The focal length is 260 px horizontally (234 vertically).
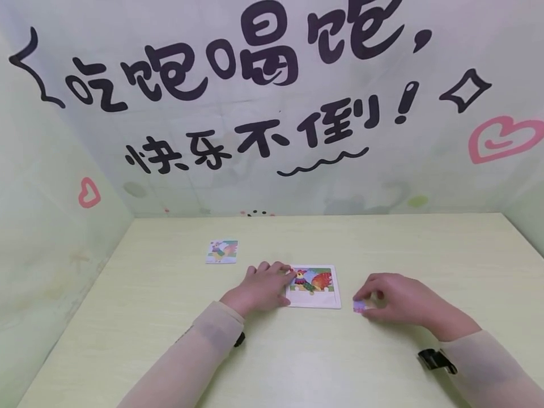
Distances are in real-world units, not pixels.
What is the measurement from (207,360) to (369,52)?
0.586 m

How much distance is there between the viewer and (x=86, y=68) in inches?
17.30

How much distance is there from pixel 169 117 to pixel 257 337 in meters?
0.497

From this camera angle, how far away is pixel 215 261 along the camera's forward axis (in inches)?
25.26

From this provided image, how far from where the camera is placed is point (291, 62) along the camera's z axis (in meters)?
0.436

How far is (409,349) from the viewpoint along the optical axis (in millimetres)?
489

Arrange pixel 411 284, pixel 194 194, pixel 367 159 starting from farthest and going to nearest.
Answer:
pixel 194 194
pixel 367 159
pixel 411 284

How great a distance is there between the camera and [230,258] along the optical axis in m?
0.642

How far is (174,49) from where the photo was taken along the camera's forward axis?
41.4cm

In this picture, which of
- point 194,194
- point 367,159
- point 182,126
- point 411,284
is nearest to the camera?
point 411,284

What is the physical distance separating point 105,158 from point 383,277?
66.6 centimetres

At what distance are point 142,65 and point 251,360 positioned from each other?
60.0 cm

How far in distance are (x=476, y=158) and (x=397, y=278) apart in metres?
0.329

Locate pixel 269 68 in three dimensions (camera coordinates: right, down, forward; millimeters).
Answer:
(-5, -251, 443)

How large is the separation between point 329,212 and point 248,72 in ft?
1.455

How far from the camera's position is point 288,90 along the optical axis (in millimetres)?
472

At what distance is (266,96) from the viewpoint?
1.570ft

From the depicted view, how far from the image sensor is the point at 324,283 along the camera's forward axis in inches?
22.66

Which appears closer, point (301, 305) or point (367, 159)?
point (301, 305)

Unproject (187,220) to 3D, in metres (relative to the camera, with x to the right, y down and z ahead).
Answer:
(-0.251, 0.054, 0.753)

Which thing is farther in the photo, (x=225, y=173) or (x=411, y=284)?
(x=225, y=173)

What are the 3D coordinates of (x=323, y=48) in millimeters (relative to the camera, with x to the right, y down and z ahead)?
(79, -268, 421)
